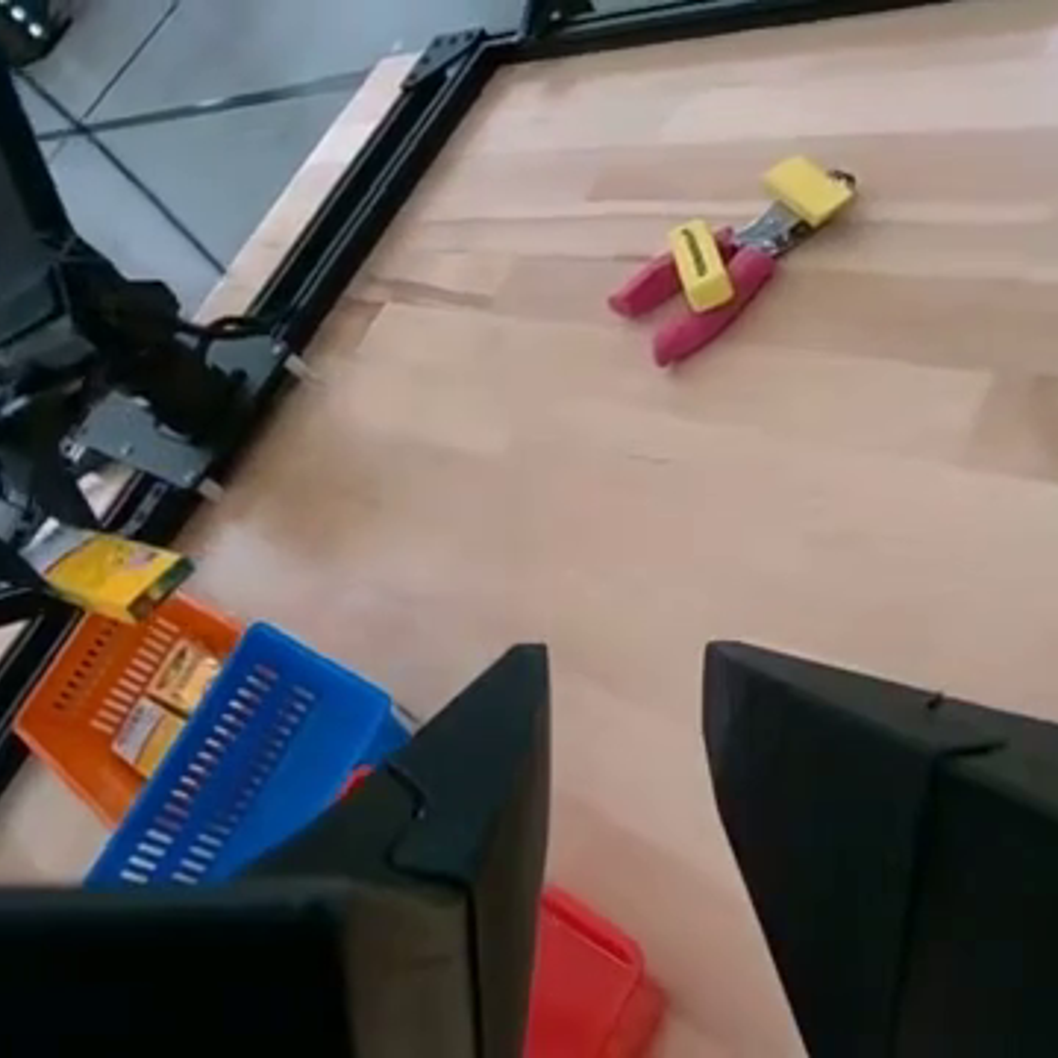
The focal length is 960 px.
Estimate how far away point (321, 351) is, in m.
0.69
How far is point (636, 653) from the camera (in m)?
0.41
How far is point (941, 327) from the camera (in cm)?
41.9
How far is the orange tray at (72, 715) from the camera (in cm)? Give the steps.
Physical span ≈ 11.3 cm
Opposite edges: (63, 776), (180, 597)
Span in the image = √((180 − 63)² + (776 − 597)²) = 214 px
Depth = focal length × physical span / span in the image = 960 × 11.3 / 214 = 50.7 cm
